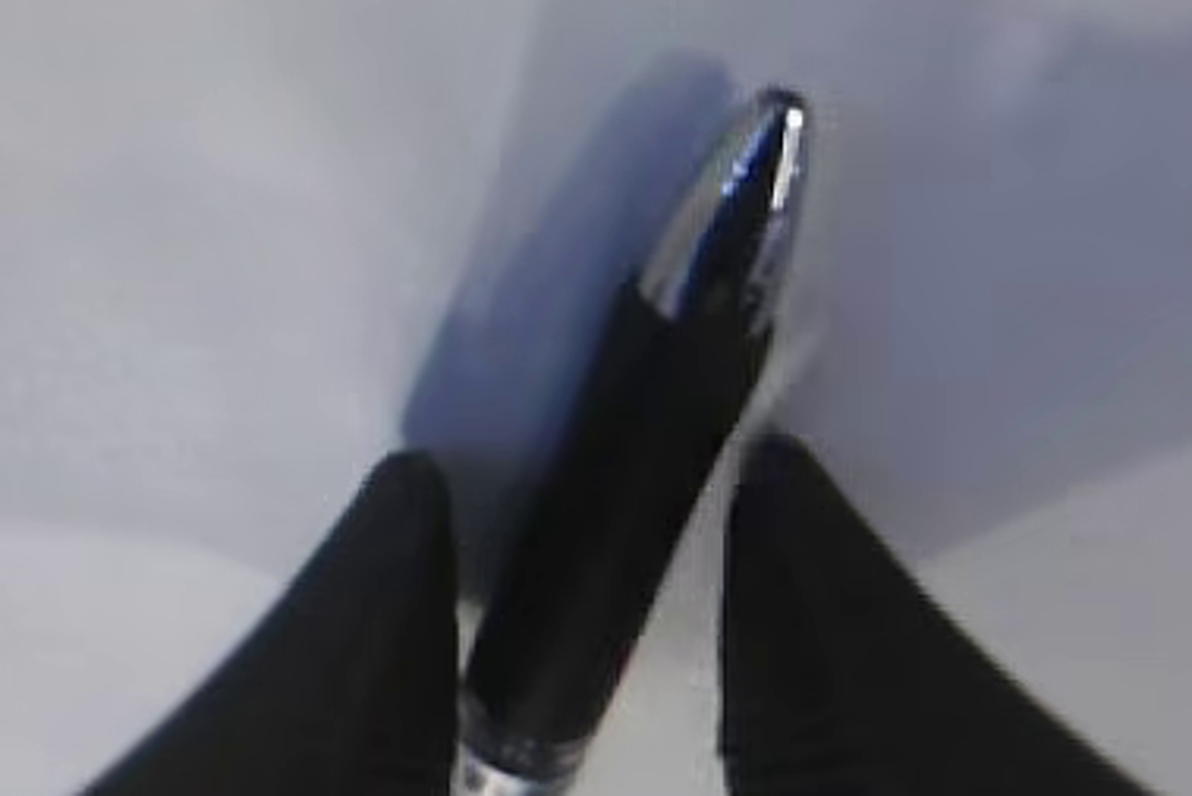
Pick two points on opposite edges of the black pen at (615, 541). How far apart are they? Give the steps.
Real size ≈ 1.0 cm
Edges: (532, 507), (669, 564)
Size in pixels = √((669 - 532)² + (564 - 507)²) = 148 px
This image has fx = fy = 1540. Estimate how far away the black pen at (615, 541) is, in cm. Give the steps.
Depth = focal length · real size / size in pixels = 1540 · 1.0 / 148 = 10.4 cm
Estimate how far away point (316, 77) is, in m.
0.11
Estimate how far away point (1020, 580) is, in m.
0.12
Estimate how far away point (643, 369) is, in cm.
10.2
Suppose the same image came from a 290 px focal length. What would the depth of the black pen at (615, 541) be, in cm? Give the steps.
Depth = focal length · real size / size in pixels = 290 · 1.0 / 148 = 2.0 cm
